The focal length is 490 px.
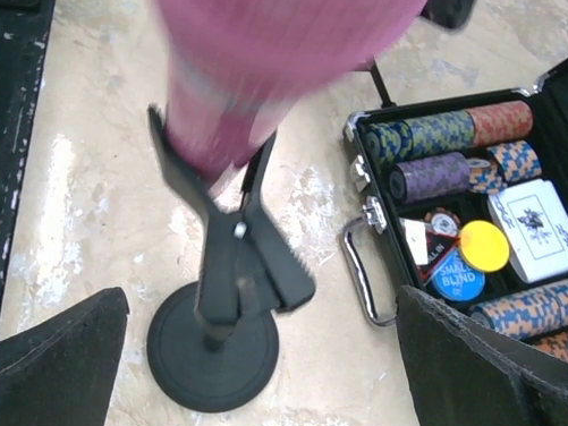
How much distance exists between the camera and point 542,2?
64.0 centimetres

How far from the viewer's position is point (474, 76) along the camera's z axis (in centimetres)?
57.4

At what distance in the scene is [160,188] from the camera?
1.494 feet

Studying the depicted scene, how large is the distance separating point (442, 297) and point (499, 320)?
0.173ft

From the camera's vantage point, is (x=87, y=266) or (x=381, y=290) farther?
(x=381, y=290)

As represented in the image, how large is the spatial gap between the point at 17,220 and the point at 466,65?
0.50 meters

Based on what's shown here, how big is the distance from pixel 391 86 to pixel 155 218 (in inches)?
11.49

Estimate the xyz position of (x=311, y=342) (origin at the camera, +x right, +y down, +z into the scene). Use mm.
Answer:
(23, 113, 425)

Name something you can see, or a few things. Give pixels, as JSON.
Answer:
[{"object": "clip stand", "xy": [234, 245]}]

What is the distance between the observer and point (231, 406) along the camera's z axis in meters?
0.39

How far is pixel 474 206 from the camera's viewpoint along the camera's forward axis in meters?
0.49

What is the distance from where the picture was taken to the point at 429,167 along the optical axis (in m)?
0.46

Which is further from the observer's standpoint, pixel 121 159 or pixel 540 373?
pixel 121 159

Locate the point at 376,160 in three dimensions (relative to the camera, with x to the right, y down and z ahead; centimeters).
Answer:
(8.5, -4.8, 46.2)

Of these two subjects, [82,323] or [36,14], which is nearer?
[82,323]

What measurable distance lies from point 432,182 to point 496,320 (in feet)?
0.43

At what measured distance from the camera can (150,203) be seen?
448 millimetres

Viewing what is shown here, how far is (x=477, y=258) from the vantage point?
458 millimetres
